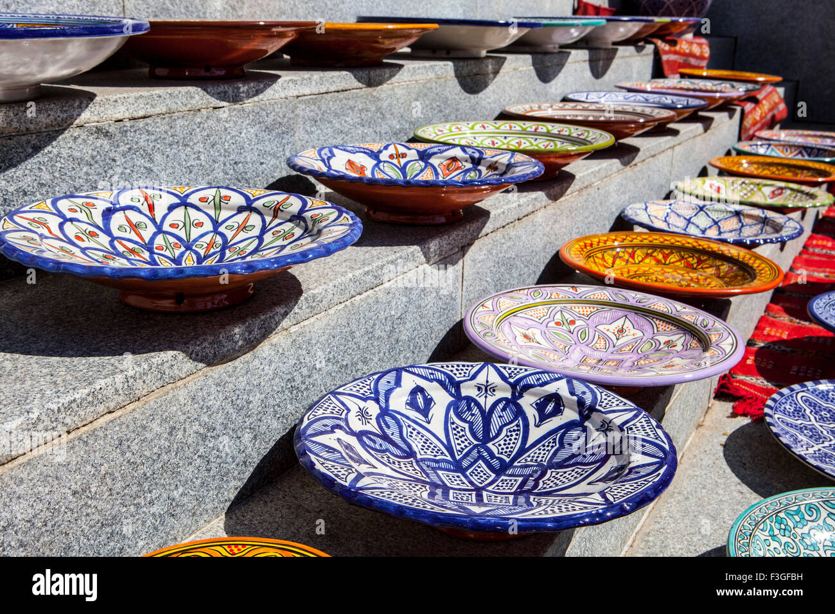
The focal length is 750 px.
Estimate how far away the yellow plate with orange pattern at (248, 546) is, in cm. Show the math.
Endpoints: (145, 554), (328, 554)
Real size ≈ 21.7 cm
Size in the image = 328 − 145 = 183 px
Distance from the camera = focal length × real size / size in the image = 750 × 21.7 / 183 = 88.9 cm
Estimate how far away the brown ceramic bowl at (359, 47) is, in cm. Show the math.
Endpoints: (282, 51), (437, 25)
Real size ≈ 39.4 cm
Size in the image = √((437 − 282)² + (51 − 25)²) = 157 px
Distance from the camera = focal length × real size / size in the image = 750 × 39.4 / 157 = 188.2 cm
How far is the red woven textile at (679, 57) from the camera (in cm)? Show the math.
Endpoints: (650, 41), (707, 41)
Real size ≈ 34.3 cm
Size in the image = 707 − 650 = 57 px
Distance from the camera = focal length × real size / size in the image = 750 × 34.3 / 57 = 451.3 cm
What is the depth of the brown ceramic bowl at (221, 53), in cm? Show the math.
Endpoints: (122, 49), (319, 23)
Real size ≈ 39.6 cm
Size in the image = √((319 − 122)² + (49 − 23)²) = 199 px
Distance from the camera = focal length × real size / size in the image = 750 × 39.6 / 199 = 149.2 cm
